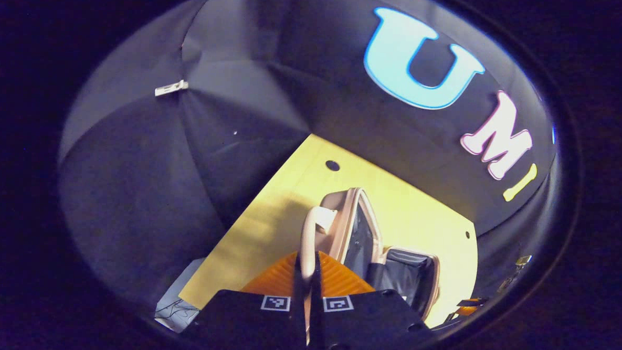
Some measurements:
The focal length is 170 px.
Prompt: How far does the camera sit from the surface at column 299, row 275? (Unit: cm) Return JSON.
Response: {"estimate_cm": 9.3}

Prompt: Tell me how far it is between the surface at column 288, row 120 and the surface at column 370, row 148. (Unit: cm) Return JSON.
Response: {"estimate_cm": 32.4}

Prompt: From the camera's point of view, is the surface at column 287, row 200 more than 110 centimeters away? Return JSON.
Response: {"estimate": false}

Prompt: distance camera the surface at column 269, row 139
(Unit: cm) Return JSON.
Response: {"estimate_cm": 60.0}

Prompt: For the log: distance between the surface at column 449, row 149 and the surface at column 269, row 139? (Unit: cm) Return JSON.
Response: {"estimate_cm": 65.4}

